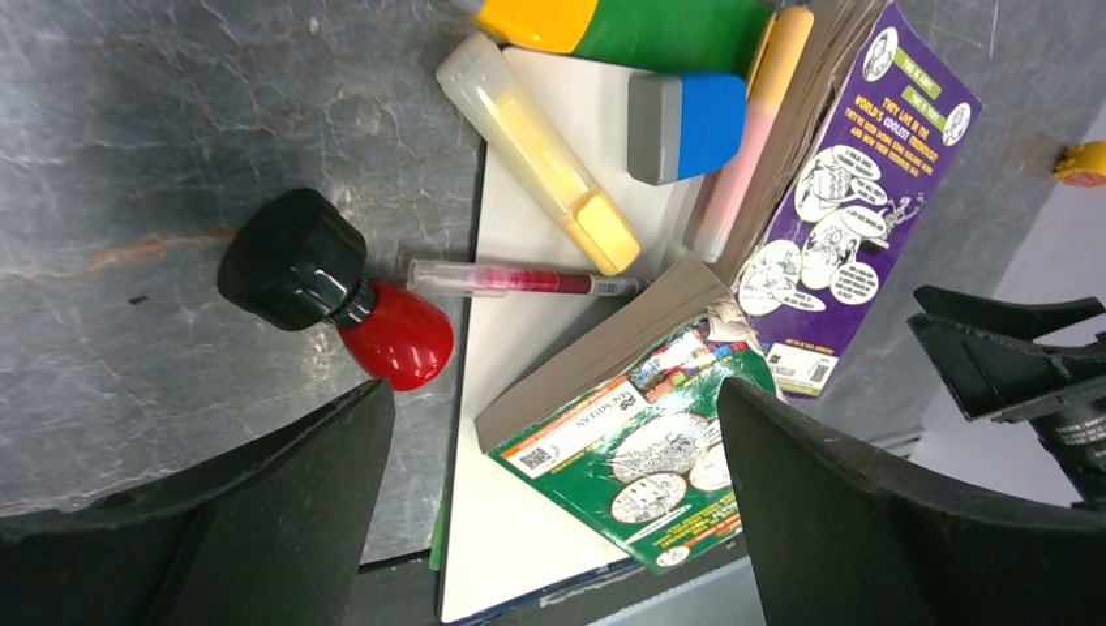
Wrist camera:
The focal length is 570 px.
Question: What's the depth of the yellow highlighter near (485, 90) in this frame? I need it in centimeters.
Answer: 18.9

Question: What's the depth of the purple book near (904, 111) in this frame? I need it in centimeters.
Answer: 28.3

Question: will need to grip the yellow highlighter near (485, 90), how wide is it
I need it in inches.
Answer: 0.9

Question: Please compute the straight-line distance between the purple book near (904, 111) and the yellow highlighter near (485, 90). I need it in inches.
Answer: 8.7

